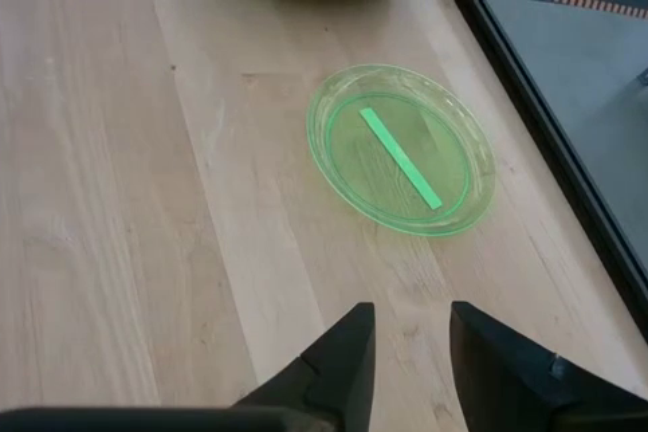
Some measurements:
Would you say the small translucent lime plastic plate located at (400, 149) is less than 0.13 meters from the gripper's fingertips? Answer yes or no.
no
